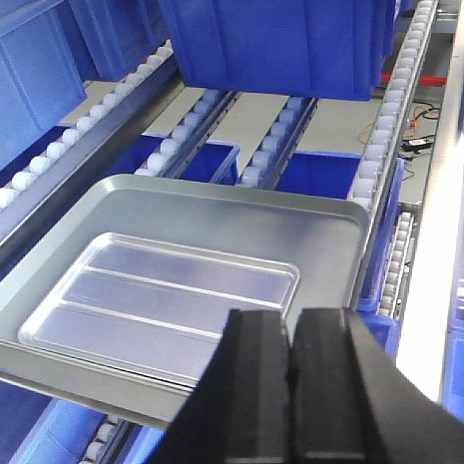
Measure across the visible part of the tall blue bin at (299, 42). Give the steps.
Physical size ≈ 30.8 cm
Opposite edges: (173, 42), (384, 42)
Size in the image = 384 - 173 = 211 px
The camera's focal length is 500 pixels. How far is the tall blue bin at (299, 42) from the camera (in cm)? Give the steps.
Distance = focal length · physical size / size in the image = 500 · 30.8 / 211 = 73.0 cm
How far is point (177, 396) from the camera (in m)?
0.35
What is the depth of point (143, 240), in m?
0.52
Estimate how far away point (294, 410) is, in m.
0.08
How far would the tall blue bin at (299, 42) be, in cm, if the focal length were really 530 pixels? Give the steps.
Distance = focal length · physical size / size in the image = 530 · 30.8 / 211 = 77.4 cm
